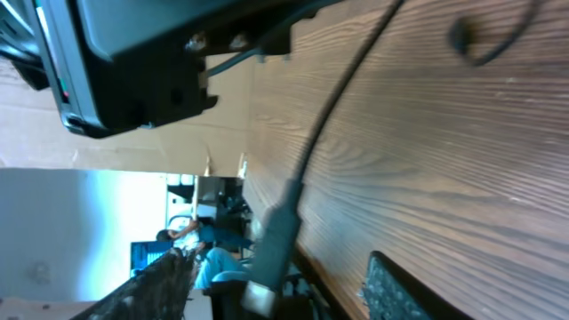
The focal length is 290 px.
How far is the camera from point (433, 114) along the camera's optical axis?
9.97 inches

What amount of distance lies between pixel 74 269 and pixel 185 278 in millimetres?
4246

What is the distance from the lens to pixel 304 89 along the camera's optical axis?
1.677 feet

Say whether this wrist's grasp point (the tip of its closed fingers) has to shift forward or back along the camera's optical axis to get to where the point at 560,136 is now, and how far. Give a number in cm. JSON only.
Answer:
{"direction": "forward", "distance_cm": 7.5}

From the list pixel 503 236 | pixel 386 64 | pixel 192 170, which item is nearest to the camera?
pixel 503 236

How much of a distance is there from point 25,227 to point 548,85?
4276mm

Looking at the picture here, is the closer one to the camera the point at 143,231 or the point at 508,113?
the point at 508,113

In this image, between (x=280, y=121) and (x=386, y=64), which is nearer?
(x=386, y=64)

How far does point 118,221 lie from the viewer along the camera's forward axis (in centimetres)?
341.0

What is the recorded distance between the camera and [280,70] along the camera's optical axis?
0.633 m

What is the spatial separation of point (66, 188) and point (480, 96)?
3952 millimetres

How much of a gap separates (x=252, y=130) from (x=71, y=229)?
350.2 centimetres

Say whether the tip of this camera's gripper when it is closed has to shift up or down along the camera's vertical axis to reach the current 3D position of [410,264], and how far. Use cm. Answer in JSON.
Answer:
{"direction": "down", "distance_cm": 6.4}

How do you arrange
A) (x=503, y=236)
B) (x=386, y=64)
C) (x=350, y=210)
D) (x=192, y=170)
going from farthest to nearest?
(x=192, y=170), (x=350, y=210), (x=386, y=64), (x=503, y=236)

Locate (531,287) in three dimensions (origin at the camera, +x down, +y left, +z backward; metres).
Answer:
(0.081, -0.156, -0.179)

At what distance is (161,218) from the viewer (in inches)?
139.55

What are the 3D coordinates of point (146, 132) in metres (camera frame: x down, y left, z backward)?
(-0.073, 0.371, -0.784)

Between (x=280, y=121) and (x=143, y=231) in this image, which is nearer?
(x=280, y=121)

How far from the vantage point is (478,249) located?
21.0 cm

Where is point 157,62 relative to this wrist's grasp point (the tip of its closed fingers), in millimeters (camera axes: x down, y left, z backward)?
(-67, 42, -1)

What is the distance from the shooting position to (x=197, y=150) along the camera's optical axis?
836 mm

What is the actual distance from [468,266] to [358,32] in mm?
287

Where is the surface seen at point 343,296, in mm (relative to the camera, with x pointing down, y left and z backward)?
(176, -78, -366)

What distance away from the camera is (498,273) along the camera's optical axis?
0.646 ft

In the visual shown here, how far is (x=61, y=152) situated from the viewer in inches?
28.61

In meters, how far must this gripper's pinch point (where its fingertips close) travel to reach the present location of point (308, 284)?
0.347

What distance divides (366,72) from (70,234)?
3996 mm
